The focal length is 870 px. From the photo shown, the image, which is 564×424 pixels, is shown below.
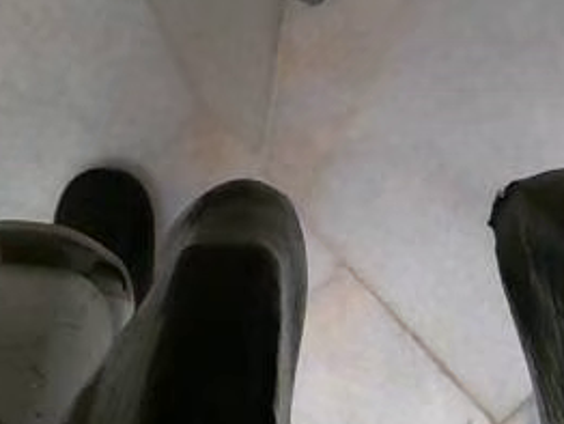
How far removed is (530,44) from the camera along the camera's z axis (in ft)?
2.08

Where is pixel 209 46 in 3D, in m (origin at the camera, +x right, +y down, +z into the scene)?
(-0.052, -0.120, 0.618)

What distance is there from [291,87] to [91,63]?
144 millimetres

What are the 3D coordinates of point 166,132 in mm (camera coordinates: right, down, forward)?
(-83, -58, 624)

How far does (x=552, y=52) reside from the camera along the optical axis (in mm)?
636

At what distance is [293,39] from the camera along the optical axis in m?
0.62

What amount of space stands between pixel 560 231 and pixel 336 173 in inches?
21.79

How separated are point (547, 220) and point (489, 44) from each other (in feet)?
1.88

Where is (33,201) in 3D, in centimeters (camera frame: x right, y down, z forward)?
(-17.8, -0.8, 62.4)

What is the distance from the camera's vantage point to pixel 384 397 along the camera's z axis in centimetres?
66.1

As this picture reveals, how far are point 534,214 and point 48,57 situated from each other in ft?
1.85

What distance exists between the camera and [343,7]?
2.037 ft

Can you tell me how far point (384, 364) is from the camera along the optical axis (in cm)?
65.8

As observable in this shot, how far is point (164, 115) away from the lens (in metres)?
0.62

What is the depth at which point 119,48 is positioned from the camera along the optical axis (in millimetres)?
613

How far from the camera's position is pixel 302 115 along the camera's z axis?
63.0cm
